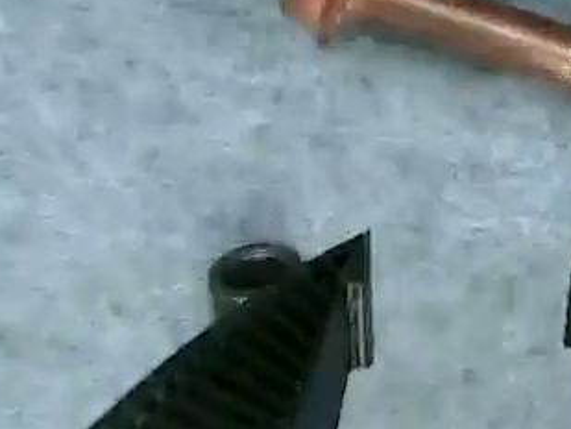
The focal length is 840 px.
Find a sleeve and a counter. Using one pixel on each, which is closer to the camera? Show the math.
Sleeve: pixel (252, 272), depth ≈ 15.0 cm
Counter: pixel (47, 24), depth ≈ 12.7 cm
Compare the depths: 12.7 < 15.0
Answer: counter
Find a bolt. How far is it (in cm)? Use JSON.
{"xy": [509, 36], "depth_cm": 12.4}
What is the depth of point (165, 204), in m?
0.14
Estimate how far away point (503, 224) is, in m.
0.14
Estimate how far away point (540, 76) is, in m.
0.13
